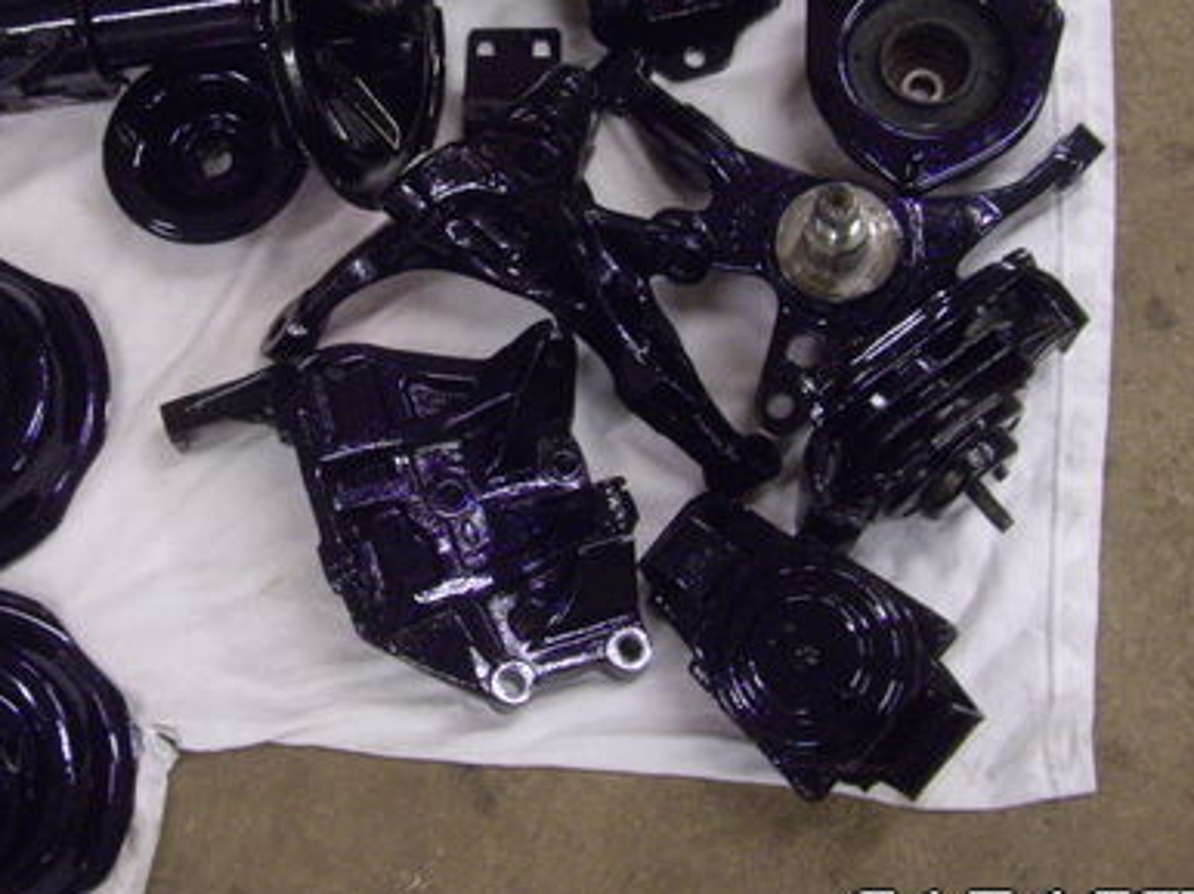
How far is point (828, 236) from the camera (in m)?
1.03
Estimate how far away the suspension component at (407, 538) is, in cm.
108.4
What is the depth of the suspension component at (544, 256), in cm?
109.8
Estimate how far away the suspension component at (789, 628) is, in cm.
109.2
